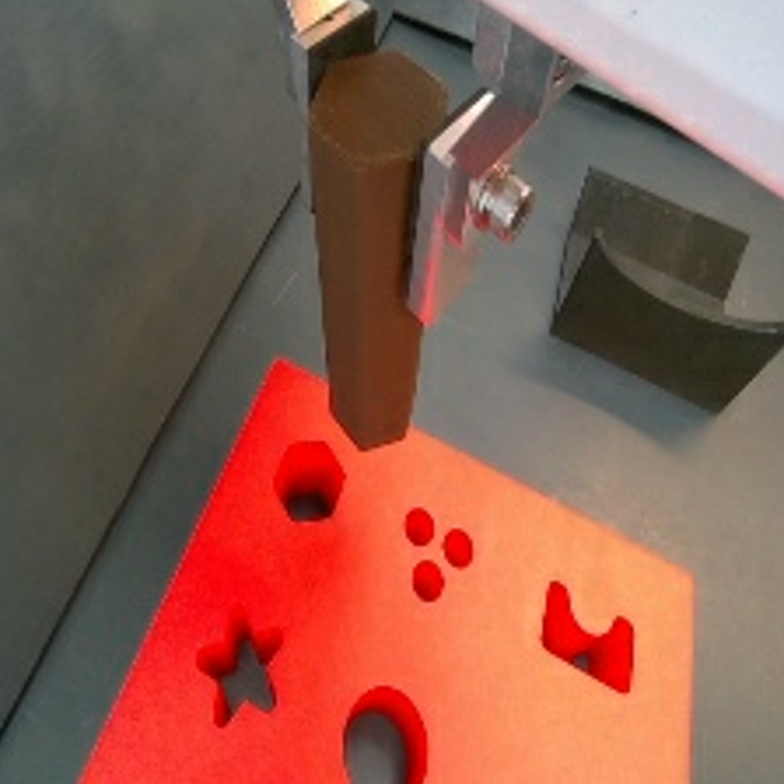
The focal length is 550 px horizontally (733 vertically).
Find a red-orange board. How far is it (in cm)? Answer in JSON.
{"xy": [512, 635], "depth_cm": 25.0}
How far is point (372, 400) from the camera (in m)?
0.169
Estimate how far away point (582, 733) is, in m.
0.234
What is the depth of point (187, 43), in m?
0.361
